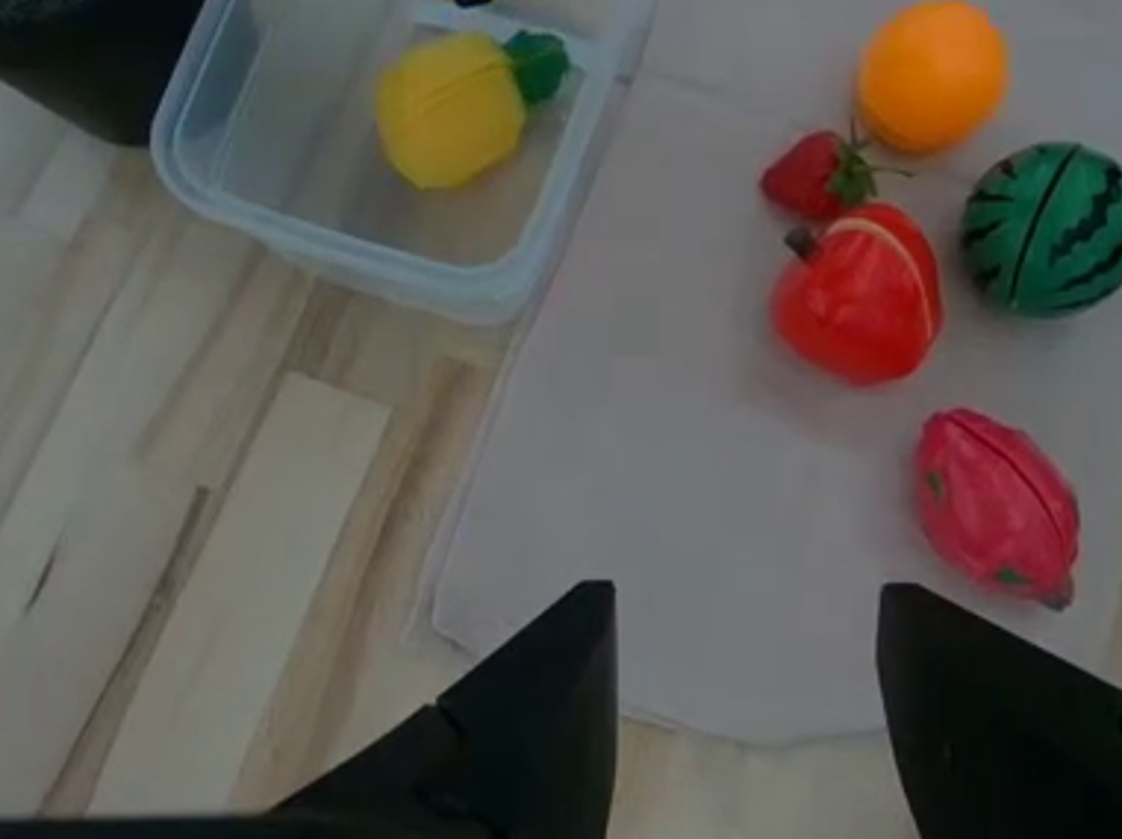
### Is the pink dragon fruit at x=999, y=501 more than 2.7 cm wide from edge to edge? Return JSON.
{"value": true}

### In the picture, would the small strawberry at x=814, y=175 be moved right or left to get to the watermelon? Return JSON.
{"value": "right"}

### Which horizontal direction in the frame leads the watermelon to the red fruit at x=864, y=295? Return JSON.
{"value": "left"}

### Should the pink dragon fruit at x=999, y=501 go down or up in the frame in order to reach the red fruit at x=864, y=295? Return JSON.
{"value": "up"}

### If the small strawberry at x=814, y=175 stays put, which way does the pink dragon fruit at x=999, y=501 go to reach it, right or left? Return JSON.
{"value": "left"}

### In the wrist camera image, which vertical direction is the pink dragon fruit at x=999, y=501 from the small strawberry at x=814, y=175? Reply with down or up. Return JSON.
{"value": "down"}

### Moving the watermelon toward the pink dragon fruit at x=999, y=501: up or down, as seen in the picture? Return JSON.
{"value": "down"}

